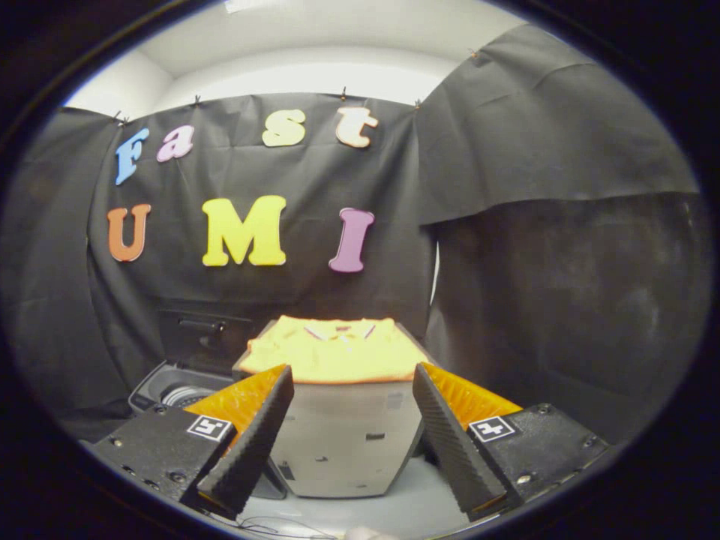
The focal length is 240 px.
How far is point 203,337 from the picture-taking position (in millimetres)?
633

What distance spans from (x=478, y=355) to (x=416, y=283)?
41.5cm

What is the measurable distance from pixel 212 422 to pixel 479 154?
846 mm

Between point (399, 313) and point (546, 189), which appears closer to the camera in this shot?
point (546, 189)

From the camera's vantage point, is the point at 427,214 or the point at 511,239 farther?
the point at 427,214

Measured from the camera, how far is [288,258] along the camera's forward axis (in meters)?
0.928

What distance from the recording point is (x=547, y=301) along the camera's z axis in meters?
0.470

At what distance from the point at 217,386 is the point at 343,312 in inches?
23.80

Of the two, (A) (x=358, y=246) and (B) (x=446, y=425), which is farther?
(A) (x=358, y=246)

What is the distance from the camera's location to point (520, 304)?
1.848 ft

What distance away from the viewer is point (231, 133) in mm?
800

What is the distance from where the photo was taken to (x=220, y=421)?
6.5cm

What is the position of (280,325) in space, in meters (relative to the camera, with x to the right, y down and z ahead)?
(-0.191, 0.154, 0.549)

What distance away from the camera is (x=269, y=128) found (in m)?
0.850

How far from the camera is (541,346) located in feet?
1.556

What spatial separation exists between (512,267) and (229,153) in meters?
1.179

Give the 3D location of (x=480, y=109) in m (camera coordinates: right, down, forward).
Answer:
(0.392, -0.600, 0.532)
